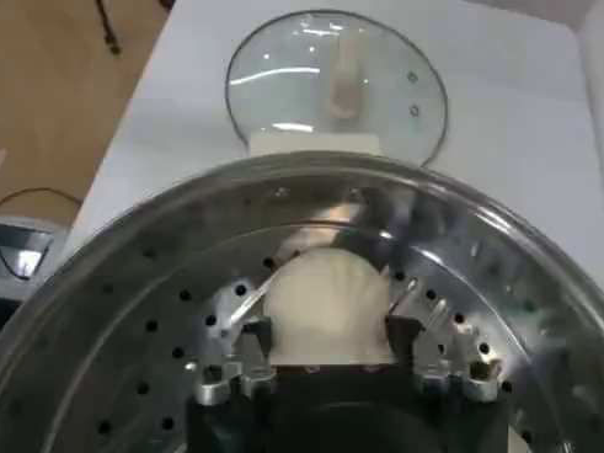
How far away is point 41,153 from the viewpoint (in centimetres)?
126.4

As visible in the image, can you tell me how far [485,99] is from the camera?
52.7cm

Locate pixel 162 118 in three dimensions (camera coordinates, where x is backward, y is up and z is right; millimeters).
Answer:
(-481, 127, -165)

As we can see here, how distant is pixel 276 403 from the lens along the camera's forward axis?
0.122 m

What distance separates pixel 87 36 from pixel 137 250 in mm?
1644

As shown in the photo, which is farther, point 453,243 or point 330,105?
point 330,105

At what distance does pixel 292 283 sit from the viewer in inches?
7.95

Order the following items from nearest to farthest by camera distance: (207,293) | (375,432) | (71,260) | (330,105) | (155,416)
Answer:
(375,432), (71,260), (155,416), (207,293), (330,105)

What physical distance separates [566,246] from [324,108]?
1.059 ft

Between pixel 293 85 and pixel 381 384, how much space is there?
1.487 ft

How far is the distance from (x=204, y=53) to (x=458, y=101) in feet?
1.114

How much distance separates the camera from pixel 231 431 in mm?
115

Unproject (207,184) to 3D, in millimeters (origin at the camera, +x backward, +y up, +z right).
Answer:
(-188, 20, -44)

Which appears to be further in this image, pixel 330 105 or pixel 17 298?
pixel 17 298

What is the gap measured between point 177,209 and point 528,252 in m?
0.172

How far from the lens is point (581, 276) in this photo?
189mm

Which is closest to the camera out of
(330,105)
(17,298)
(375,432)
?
(375,432)

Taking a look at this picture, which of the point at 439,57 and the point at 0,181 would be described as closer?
the point at 439,57

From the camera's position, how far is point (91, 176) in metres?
1.241

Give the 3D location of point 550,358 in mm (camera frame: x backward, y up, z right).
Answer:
(-206, -70, 132)

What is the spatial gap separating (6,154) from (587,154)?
1.490 m

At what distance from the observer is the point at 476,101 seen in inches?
20.62

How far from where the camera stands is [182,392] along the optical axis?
217 mm
